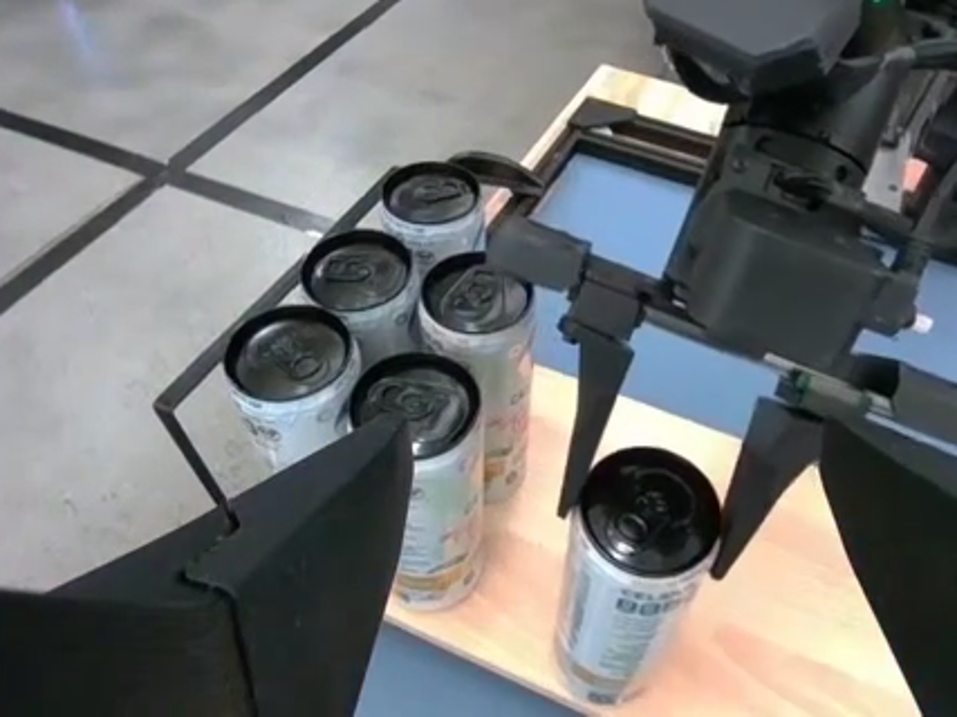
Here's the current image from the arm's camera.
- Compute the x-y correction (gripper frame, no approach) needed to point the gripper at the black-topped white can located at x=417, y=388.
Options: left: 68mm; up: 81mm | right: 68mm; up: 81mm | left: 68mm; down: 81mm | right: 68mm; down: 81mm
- left: 68mm; down: 81mm
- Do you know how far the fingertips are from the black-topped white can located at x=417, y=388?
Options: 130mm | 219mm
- 219mm
